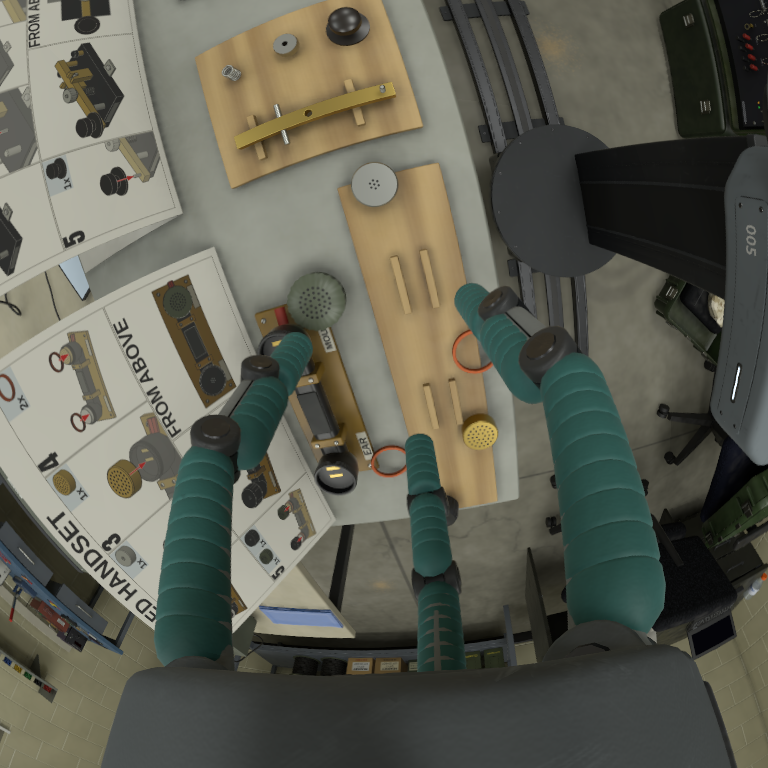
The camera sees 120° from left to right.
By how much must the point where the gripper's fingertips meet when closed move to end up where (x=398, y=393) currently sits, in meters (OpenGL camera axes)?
(0.011, -0.013, -0.251)

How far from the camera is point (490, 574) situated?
2.008 meters

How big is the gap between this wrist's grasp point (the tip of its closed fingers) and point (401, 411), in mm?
276

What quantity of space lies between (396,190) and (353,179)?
40 millimetres

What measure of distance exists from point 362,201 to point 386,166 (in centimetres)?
3.9

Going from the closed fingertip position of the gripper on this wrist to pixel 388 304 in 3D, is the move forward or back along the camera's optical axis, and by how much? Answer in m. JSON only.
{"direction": "forward", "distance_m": 0.201}

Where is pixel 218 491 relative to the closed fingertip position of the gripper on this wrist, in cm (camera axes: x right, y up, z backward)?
(-4.6, -2.8, 8.7)

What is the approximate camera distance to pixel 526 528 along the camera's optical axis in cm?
177.8

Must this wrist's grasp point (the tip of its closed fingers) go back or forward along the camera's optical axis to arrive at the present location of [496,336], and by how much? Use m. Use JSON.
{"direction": "back", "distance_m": 0.062}

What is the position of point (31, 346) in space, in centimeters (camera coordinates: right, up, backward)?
(-29.9, 3.2, -20.8)

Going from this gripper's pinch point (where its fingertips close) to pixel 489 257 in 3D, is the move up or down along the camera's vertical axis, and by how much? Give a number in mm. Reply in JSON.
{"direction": "up", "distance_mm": 125}

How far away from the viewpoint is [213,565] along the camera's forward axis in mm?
63

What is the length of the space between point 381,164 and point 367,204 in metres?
0.040

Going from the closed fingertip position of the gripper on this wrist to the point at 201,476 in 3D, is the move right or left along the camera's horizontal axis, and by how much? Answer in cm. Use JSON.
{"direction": "left", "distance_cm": 5.0}

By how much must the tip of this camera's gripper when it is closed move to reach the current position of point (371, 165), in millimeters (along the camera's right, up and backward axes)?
(-17, 192, -120)

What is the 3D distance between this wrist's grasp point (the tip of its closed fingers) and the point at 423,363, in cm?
23.5

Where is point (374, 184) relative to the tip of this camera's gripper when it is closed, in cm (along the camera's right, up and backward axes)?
(-1.4, 17.6, -12.8)

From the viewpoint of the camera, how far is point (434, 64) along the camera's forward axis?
0.831 feet

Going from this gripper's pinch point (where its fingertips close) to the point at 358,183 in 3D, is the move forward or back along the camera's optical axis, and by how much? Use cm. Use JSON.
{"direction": "forward", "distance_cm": 12.9}

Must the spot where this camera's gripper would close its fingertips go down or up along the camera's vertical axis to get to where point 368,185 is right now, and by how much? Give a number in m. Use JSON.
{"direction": "up", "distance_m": 0.175}
